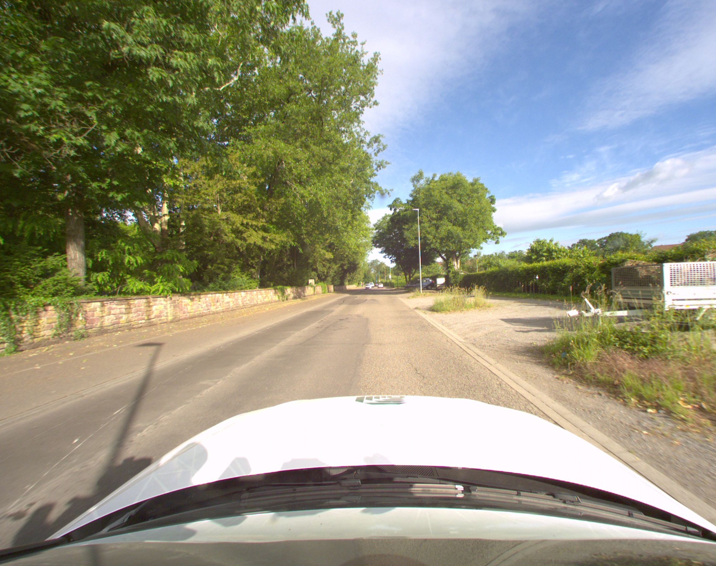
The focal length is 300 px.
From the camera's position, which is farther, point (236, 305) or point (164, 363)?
point (236, 305)

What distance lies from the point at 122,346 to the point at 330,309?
1034cm

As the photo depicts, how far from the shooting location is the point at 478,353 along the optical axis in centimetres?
613

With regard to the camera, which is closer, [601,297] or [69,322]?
[601,297]

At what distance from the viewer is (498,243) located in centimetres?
4078

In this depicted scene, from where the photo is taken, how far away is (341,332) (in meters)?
9.18

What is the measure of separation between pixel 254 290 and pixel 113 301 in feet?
38.1

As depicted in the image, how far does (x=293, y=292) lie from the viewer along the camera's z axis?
107ft

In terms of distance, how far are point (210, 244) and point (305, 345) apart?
1651 centimetres

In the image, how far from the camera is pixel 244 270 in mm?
25970

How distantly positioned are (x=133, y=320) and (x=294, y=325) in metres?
5.86

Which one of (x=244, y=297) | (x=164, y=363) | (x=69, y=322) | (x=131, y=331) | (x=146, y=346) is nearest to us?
(x=164, y=363)

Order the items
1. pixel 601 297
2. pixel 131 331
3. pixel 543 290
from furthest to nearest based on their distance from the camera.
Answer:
pixel 543 290
pixel 131 331
pixel 601 297

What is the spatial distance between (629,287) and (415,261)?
47145 millimetres

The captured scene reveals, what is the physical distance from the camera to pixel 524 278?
1982 cm

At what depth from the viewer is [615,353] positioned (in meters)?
4.20

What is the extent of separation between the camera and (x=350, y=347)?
7.13 m

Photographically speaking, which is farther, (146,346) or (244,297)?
(244,297)

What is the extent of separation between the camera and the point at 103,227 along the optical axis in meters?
16.3

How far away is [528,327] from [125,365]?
936 cm

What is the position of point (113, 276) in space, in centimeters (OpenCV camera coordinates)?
(-1034, -28, 1360)

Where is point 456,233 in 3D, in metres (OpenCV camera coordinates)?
(10.01, -4.93, 29.78)

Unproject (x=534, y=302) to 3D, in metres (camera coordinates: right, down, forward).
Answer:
(8.63, 0.96, 14.24)
